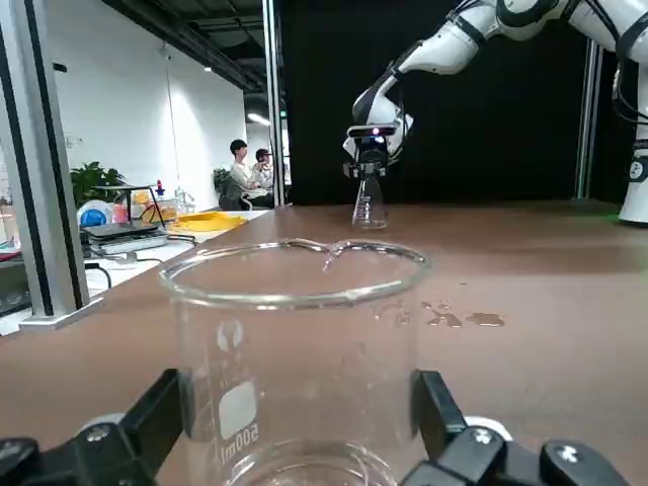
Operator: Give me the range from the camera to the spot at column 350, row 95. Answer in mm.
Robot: 1466 millimetres.
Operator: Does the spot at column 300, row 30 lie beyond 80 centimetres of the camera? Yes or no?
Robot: Yes
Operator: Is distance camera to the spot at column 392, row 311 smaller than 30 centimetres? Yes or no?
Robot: Yes
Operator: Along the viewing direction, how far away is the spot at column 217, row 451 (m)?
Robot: Estimated at 0.138 metres.
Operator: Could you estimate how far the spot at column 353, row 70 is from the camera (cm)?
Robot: Depth: 144.4 centimetres.
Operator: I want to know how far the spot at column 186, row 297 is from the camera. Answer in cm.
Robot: About 13.1 centimetres from the camera.
